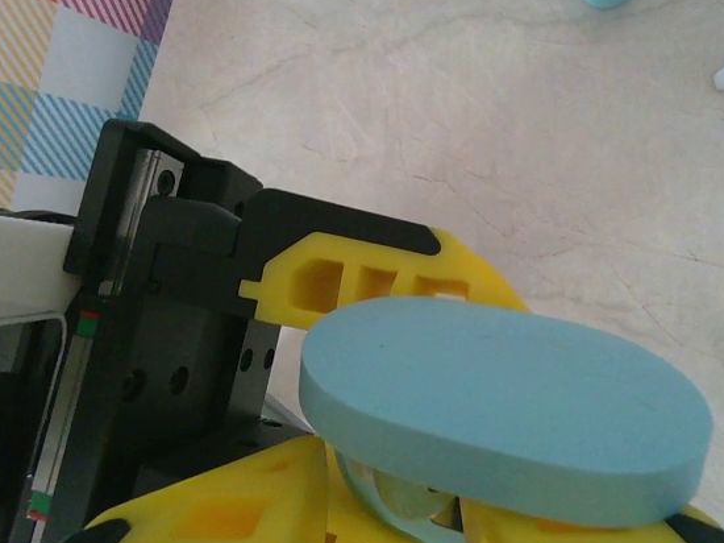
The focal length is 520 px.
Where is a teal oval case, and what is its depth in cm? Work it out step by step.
Pixel: (523, 411)
Edge pixels: (302, 359), (704, 455)
Apparent size = sqrt((704 - 302)**2 + (455 - 359)**2) = 413 px
True size ~ 5.4 cm
Depth = focal length * true size / apparent size = 520 * 5.4 / 413 = 6.8 cm
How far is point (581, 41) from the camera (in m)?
0.329
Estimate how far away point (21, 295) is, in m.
0.094
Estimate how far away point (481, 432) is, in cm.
6.5
